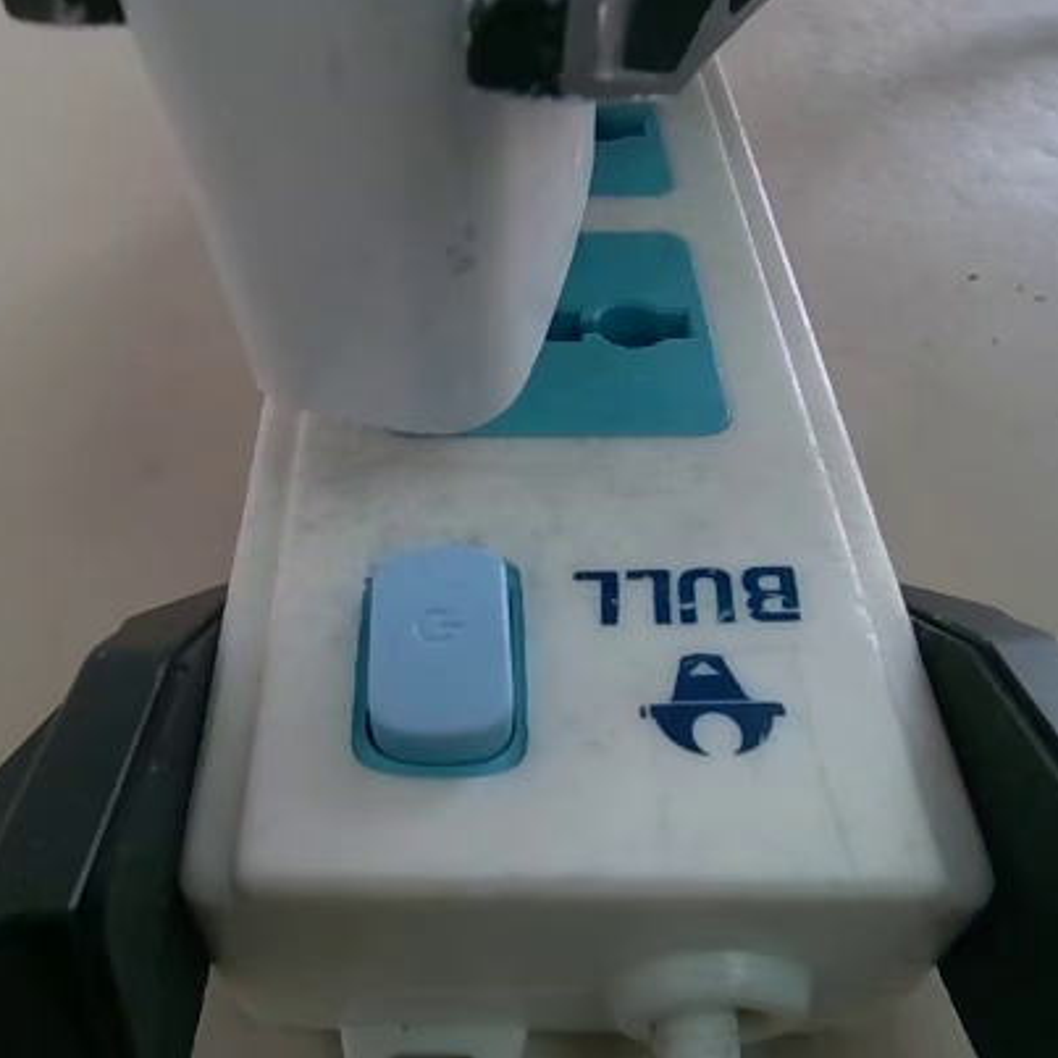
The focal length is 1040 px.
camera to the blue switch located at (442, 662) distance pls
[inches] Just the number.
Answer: 3.1
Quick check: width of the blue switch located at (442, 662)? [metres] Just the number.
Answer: 0.012
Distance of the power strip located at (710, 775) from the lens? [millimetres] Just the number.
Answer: 75
